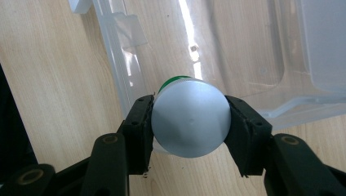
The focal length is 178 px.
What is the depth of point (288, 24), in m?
0.216
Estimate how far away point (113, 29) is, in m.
0.208
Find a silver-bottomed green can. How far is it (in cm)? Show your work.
Location: (189, 118)
Edge pixels: (183, 157), (198, 80)
Size in pixels = sqrt((198 - 183)^2 + (157 - 80)^2) = 78 px
Physical size ≈ 3.9 cm
Depth = focal length * physical size / size in pixels = 178 * 3.9 / 78 = 8.9 cm
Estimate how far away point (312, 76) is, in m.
0.225
